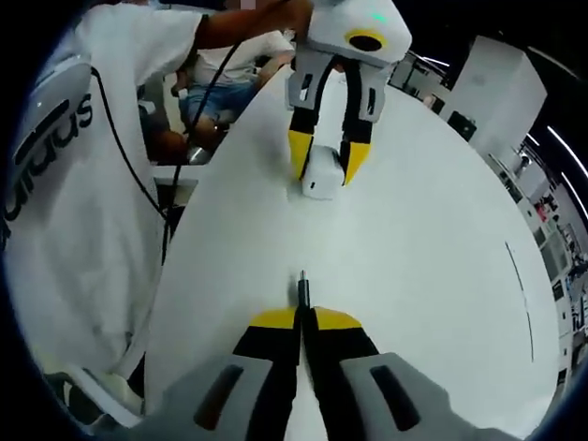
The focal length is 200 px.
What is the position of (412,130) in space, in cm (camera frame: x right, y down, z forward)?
(35.2, -27.4, 47.2)

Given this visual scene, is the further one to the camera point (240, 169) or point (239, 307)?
point (240, 169)

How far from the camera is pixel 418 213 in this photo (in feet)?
0.719

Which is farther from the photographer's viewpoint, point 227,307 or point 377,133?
point 377,133

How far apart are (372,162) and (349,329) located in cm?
25.2

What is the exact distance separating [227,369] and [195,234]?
0.119 meters

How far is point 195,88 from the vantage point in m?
0.781

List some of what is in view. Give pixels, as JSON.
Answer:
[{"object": "white T-shirt", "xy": [69, 228]}]

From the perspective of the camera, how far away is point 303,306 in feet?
0.408

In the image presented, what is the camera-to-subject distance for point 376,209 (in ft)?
0.675

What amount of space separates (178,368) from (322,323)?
100mm

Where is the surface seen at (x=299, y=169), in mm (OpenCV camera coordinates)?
(5, -49, 183)

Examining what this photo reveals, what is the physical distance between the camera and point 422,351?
112mm

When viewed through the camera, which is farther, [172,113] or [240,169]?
[172,113]

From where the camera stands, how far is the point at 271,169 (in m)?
0.213

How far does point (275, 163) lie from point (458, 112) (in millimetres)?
3105

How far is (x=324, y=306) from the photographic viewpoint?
13.1 centimetres

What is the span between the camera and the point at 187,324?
104 mm
